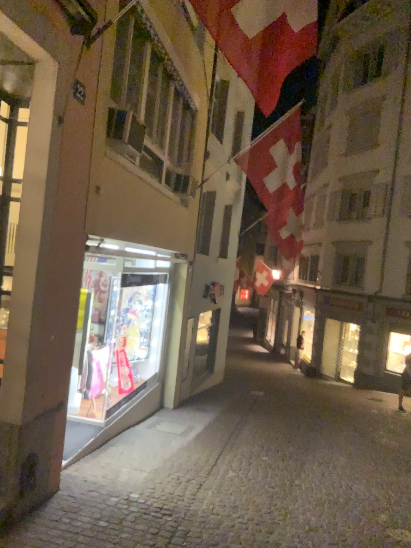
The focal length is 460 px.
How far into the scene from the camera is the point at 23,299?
11.7 feet

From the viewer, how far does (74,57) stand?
12.0 feet

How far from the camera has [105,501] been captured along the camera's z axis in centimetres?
403

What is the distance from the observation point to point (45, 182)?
3.49 m

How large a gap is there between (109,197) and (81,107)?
108 centimetres

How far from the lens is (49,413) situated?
12.7 ft

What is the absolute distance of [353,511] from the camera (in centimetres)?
443

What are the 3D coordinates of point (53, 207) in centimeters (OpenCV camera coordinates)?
(-119, -47, 361)

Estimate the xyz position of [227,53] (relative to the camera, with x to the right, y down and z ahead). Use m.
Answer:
(0.18, -1.70, 3.64)

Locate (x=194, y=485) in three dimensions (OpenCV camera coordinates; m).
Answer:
(-0.10, 2.21, 4.65)

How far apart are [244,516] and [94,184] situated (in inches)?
133

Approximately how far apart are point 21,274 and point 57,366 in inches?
34.5

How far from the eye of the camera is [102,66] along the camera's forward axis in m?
4.19

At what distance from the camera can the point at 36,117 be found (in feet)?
11.7

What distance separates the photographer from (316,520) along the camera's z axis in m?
4.18
